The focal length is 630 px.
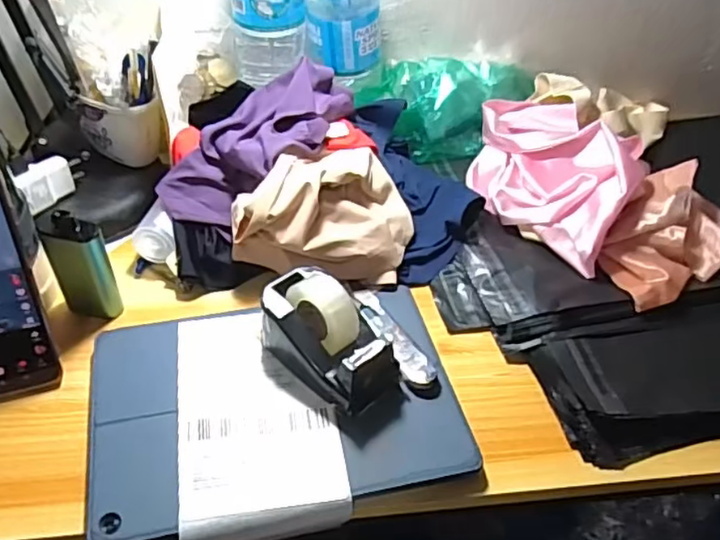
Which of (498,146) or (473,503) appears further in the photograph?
(498,146)

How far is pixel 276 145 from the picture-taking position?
1.605 feet

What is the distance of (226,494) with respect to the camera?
1.220ft

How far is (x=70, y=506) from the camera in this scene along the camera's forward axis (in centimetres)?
37.2

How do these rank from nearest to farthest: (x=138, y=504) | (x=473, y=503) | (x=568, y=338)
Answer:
(x=138, y=504) → (x=473, y=503) → (x=568, y=338)

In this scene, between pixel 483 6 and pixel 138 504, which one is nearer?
pixel 138 504

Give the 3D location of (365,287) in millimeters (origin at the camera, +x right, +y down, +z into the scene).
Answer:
(4, 13, 496)

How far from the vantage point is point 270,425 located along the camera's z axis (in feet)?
1.33

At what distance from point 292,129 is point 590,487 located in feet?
1.09

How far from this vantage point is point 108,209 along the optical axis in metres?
0.52

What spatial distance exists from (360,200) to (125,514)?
11.03 inches

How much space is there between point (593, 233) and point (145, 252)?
0.36m

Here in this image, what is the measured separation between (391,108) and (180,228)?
0.21 meters

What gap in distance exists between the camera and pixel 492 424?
43.3 centimetres

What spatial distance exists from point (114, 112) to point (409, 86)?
10.15 inches

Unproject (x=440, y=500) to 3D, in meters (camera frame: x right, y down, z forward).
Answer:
(0.050, 0.146, 0.401)

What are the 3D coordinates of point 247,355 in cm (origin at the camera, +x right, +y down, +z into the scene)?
(-8.0, 6.1, 44.1)

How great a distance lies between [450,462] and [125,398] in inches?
8.48

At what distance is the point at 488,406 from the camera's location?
1.456ft

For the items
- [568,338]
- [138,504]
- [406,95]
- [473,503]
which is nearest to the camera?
[138,504]

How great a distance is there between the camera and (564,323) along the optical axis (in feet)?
1.56

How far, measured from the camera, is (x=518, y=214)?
538mm

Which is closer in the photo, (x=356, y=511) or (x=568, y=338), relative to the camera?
(x=356, y=511)
